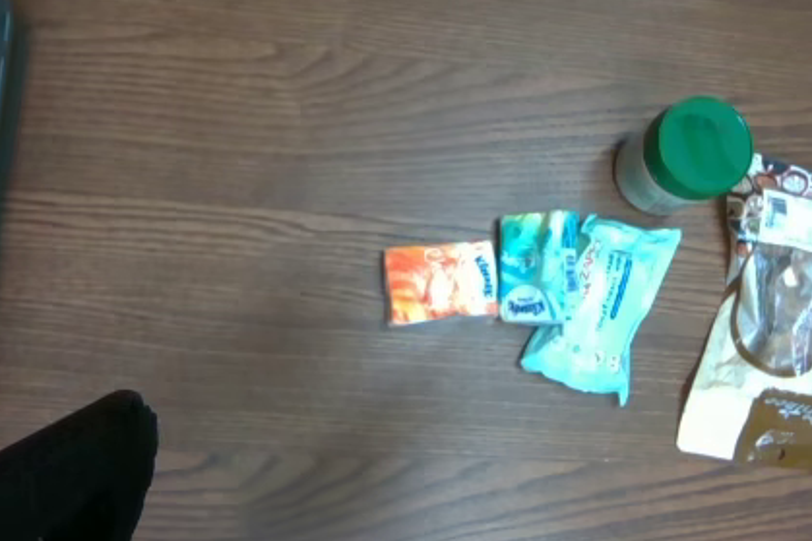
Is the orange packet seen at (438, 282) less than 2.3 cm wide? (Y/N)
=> N
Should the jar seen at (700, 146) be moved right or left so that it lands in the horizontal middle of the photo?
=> left
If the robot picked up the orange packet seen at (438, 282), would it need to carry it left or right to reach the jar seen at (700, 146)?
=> right
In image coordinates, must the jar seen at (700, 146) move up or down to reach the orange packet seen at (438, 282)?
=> down
